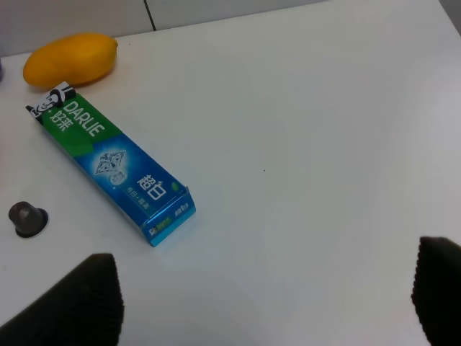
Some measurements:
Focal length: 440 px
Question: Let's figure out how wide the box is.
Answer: Approximately 0.055 metres.

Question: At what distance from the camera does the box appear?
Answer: Approximately 0.417 metres.

